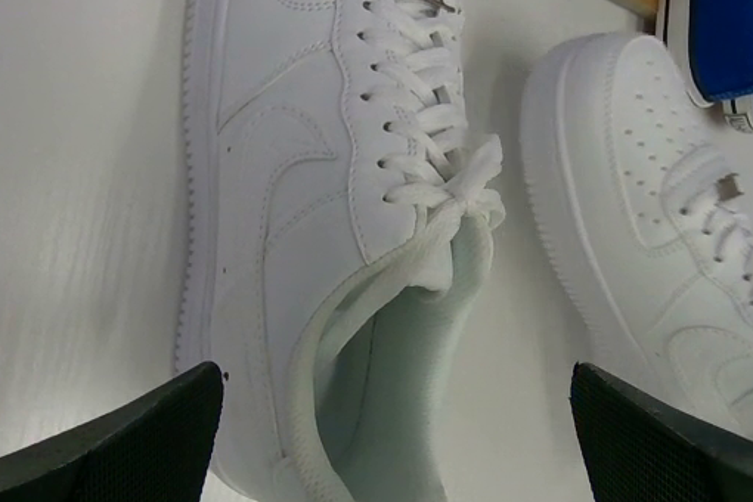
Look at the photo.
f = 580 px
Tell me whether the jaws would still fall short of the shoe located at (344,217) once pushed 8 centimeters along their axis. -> No
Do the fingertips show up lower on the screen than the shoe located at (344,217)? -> Yes.
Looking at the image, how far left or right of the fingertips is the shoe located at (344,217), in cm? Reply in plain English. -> Measured left/right from the fingertips, the shoe located at (344,217) sits 1.4 centimeters left.
